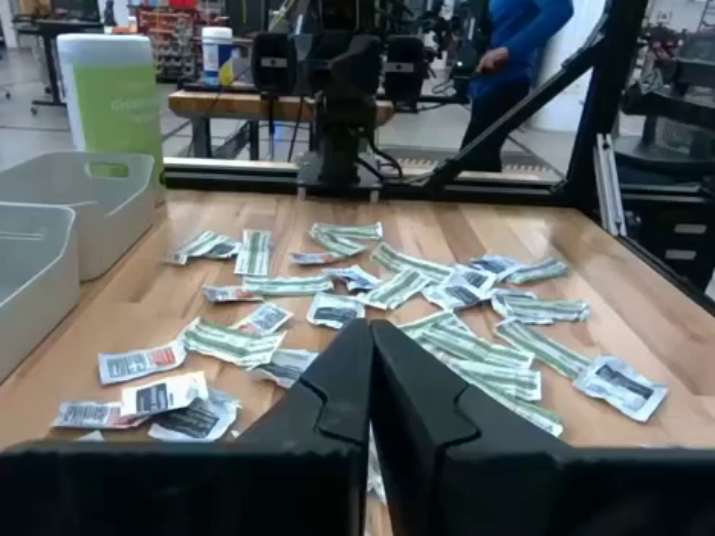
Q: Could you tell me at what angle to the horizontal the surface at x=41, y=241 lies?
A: About 85°
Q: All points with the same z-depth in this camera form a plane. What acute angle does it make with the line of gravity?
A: About 26°
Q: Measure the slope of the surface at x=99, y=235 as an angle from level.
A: About 83°
